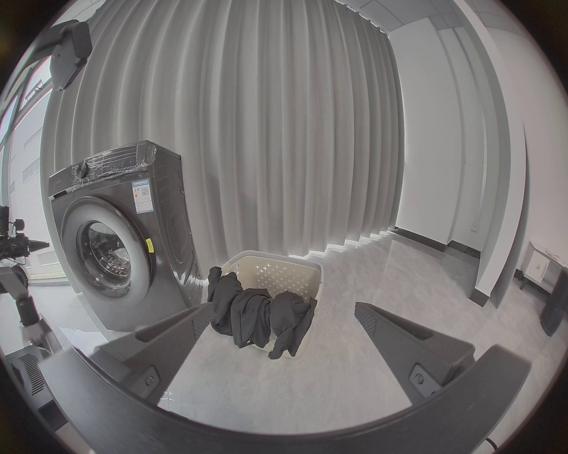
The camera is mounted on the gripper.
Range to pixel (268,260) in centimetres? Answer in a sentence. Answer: I'd estimate 67.9 cm.
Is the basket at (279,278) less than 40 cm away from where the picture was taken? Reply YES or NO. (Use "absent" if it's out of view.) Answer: NO
